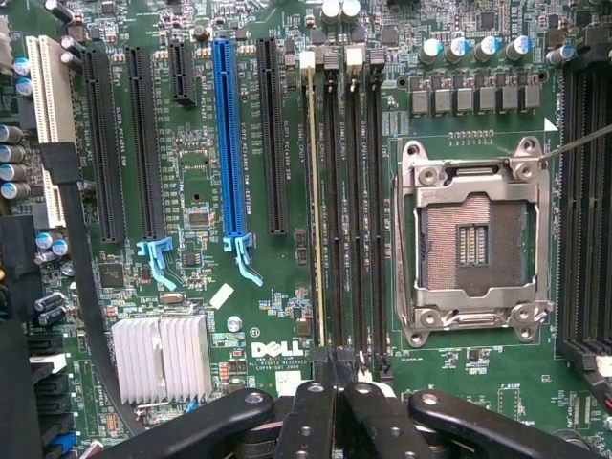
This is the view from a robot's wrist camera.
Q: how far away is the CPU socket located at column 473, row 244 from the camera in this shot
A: About 0.186 meters
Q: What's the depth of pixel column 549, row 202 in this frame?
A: About 0.184 meters
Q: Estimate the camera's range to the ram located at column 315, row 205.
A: About 0.181 meters
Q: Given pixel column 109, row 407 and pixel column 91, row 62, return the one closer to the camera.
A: Pixel column 91, row 62
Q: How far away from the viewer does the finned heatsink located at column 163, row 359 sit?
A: About 0.187 meters
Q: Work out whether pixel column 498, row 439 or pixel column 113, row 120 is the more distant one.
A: Pixel column 113, row 120
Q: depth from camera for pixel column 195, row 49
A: About 0.179 meters
